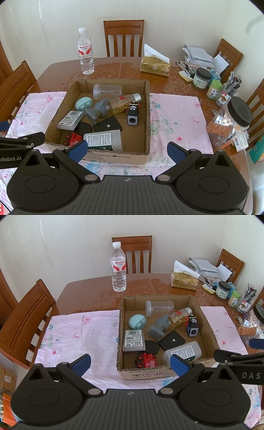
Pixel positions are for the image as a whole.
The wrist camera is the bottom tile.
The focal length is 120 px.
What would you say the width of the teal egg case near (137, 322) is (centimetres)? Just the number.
5.6
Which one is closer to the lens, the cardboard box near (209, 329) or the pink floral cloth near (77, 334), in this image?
cardboard box
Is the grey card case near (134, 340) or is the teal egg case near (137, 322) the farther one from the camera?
teal egg case
